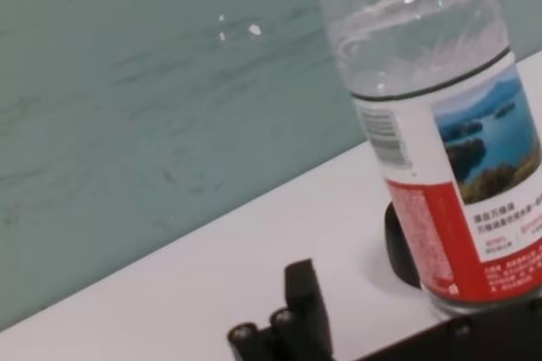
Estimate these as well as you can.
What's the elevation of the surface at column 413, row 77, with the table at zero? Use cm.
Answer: about 13.4cm
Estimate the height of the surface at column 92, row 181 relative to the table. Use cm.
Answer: about 6.8cm
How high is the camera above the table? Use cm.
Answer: about 20.5cm
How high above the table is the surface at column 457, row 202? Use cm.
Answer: about 8.4cm
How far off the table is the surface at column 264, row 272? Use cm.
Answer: about 0.0cm
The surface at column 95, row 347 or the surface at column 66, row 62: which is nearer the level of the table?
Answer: the surface at column 95, row 347
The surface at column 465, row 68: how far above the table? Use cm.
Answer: about 13.2cm
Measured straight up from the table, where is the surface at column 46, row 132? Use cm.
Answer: about 11.4cm
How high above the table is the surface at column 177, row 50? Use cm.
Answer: about 13.1cm
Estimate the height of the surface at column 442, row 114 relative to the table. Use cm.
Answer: about 11.8cm
